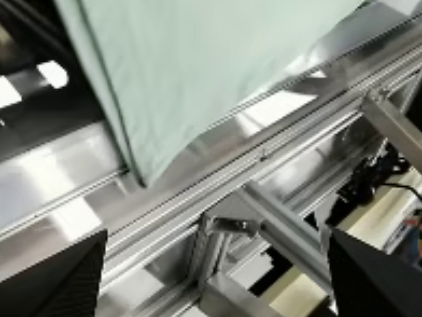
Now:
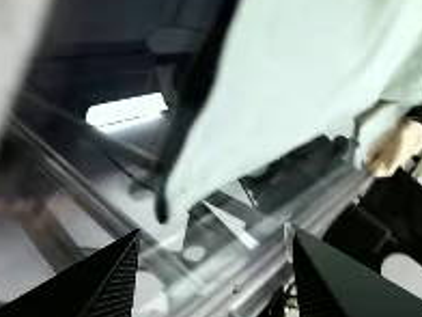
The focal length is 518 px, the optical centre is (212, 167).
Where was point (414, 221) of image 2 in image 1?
out of view
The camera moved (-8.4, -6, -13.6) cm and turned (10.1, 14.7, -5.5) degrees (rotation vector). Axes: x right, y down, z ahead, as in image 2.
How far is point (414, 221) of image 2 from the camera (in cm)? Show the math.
In image 1: out of view, so can't triangulate
Depth ~ 188.4 cm
